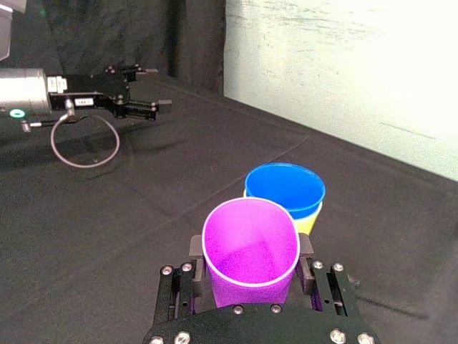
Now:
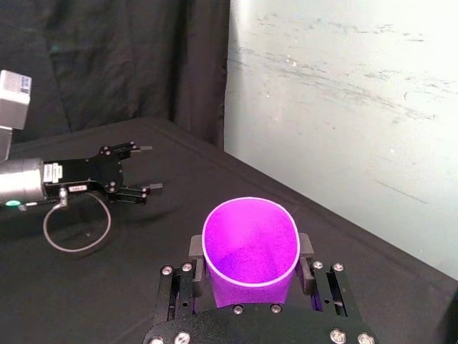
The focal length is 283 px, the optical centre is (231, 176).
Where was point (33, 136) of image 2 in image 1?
hidden
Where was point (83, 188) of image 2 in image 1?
[89, 103]
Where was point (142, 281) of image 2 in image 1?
[155, 194]
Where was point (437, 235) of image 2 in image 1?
[444, 171]
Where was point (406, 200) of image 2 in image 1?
[413, 138]
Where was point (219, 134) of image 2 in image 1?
[219, 90]
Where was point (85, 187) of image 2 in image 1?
[91, 101]
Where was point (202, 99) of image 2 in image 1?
[201, 52]
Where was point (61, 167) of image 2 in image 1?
[65, 80]
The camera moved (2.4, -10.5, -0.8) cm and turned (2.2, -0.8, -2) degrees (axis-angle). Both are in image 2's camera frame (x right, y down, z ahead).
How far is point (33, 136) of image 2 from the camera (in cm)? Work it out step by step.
Same point in image 1: hidden, so can't triangulate
Depth by eye ≈ 70.5 cm
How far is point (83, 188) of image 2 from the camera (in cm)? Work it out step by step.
Same point in image 1: (89, 103)
Lens distortion: small
Corrected for the turn = (89, 103) rotated by (-2.2, 0.8, 2) degrees = (98, 110)
Parallax in y = 110 - 188 = -78 px
Pixels from centre = 110 - 176 = -66 px
Depth = (focal length * move down - pixels from centre * move ahead) / parallax = (283 * (-10.5) - (-66) * (-0.8)) / (-78) = (-2971.5 - 52.8) / (-78) = -3024.3 / (-78) = 38.8 cm
